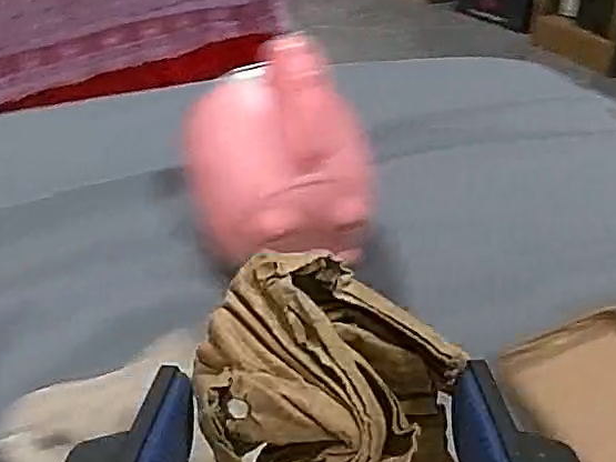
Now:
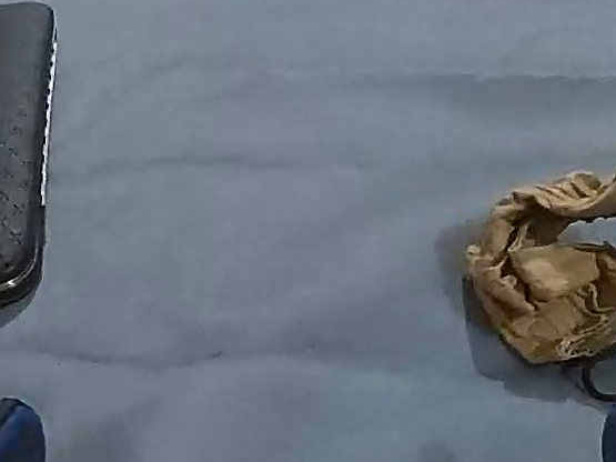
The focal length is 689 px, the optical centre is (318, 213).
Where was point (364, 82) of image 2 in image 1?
out of view
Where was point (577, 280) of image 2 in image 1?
out of view
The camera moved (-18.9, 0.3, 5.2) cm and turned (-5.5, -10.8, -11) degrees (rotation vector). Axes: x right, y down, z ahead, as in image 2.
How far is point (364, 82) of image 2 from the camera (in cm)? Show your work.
In image 1: out of view, so can't triangulate
Depth by eye ≈ 25.9 cm
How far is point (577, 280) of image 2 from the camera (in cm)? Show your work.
In image 1: out of view, so can't triangulate
Depth by eye ≈ 17.1 cm
